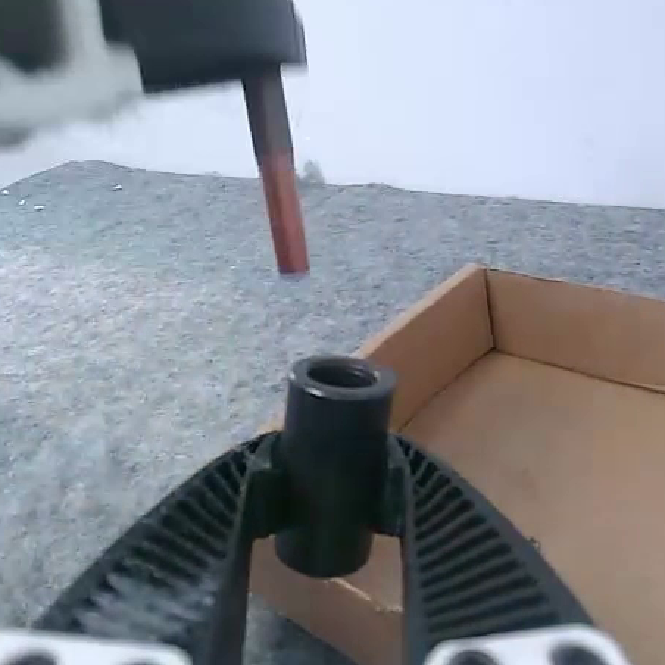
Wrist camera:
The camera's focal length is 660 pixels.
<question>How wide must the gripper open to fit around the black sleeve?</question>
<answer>Somewhere near 19 mm.</answer>
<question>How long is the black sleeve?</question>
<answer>around 38 mm</answer>
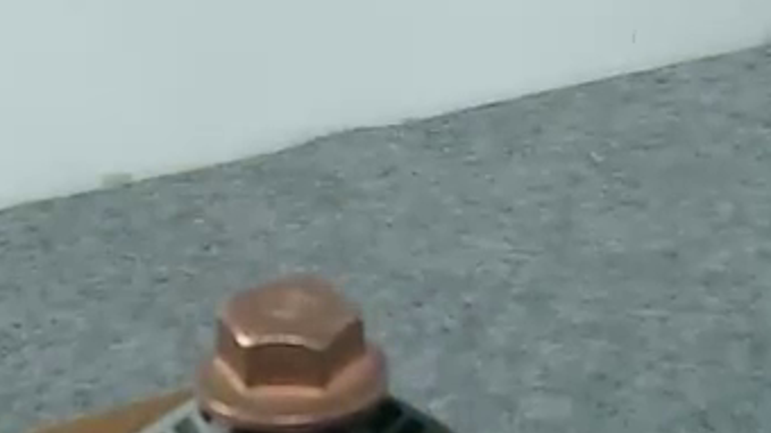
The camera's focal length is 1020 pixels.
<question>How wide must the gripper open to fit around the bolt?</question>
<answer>Somewhere near 18 mm.</answer>
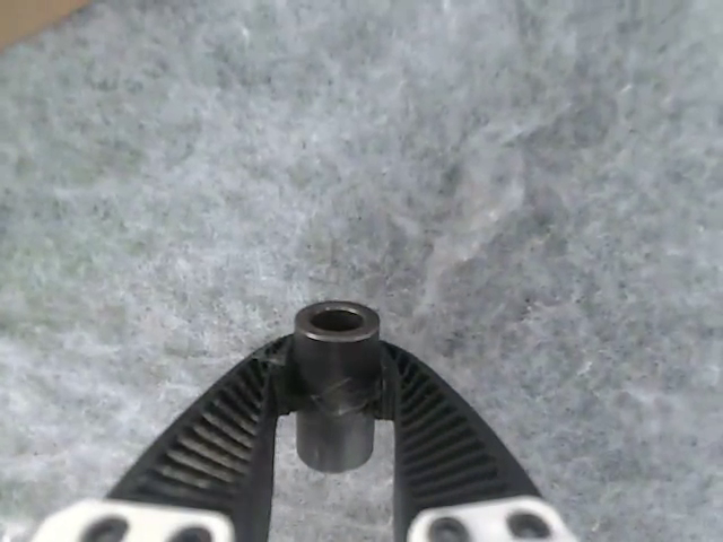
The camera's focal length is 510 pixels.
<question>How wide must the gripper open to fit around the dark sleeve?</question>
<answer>Somewhere near 21 mm.</answer>
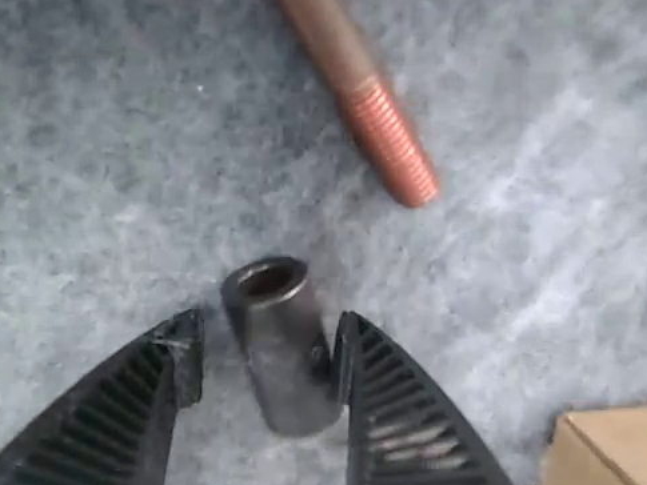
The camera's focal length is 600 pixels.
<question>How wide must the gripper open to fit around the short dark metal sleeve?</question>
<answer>Somewhere near 18 mm.</answer>
